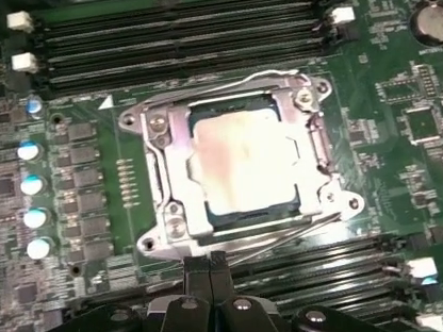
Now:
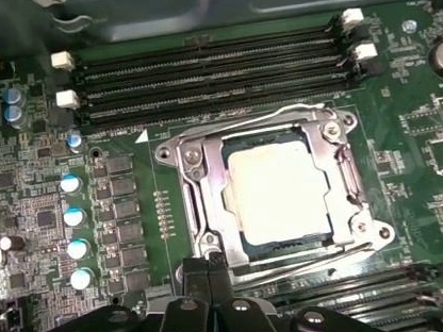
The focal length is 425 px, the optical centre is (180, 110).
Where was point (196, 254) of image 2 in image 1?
[159, 225]
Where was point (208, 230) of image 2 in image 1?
[172, 199]
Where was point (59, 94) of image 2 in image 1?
[15, 57]
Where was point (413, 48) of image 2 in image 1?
[395, 12]
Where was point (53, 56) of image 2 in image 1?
[10, 17]
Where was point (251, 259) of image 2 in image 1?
[216, 229]
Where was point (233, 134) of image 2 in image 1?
[202, 101]
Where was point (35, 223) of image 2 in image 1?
out of view
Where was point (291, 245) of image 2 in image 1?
[257, 215]
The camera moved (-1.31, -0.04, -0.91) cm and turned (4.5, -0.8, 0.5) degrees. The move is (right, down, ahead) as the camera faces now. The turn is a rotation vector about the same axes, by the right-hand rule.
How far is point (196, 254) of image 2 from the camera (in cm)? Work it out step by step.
Same point in image 1: (159, 225)
Lens distortion: small
Without the rotation = (159, 225) rotated by (-4.5, 0.8, -0.5) degrees = (166, 262)
Parallax in x = 166 − 196 = -30 px
Pixels from centre = 166 − 180 = -14 px
Depth = (focal length × move right − pixels from centre × move ahead) / parallax = (425 × (-1.31) − (-14) × (-0.91)) / (-30) = (-556.75 − 12.74) / (-30) = -569.49 / (-30) = 19.0 cm
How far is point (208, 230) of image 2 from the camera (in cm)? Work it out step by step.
Same point in image 1: (172, 199)
Lens distortion: small
Without the rotation = (172, 199) rotated by (-4.5, 0.8, -0.5) degrees = (179, 235)
Parallax in x = 179 − 208 = -29 px
Pixels from centre = 179 − 180 = -1 px
Depth = (focal length × move right − pixels from centre × move ahead) / parallax = (425 × (-1.31) − (-1) × (-0.91)) / (-29) = (-556.75 − 0.91) / (-29) = -557.66 / (-29) = 19.2 cm
